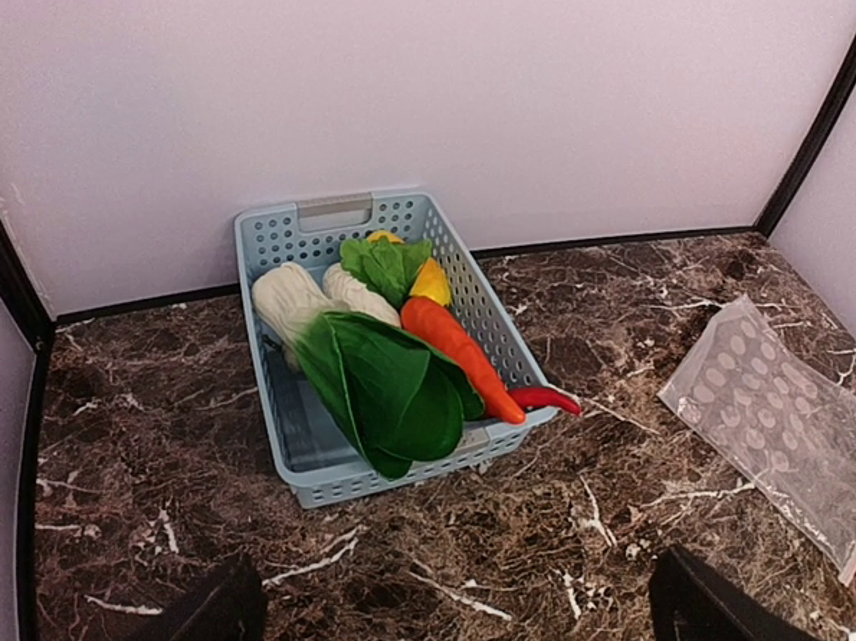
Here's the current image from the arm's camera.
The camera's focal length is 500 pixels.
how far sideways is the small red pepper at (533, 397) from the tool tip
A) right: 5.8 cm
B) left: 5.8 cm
A)
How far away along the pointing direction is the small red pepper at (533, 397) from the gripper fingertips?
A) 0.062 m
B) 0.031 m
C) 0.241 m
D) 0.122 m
C)
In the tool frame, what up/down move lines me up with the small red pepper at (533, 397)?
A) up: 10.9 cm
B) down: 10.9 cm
B)
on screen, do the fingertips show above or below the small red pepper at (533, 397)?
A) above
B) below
B)
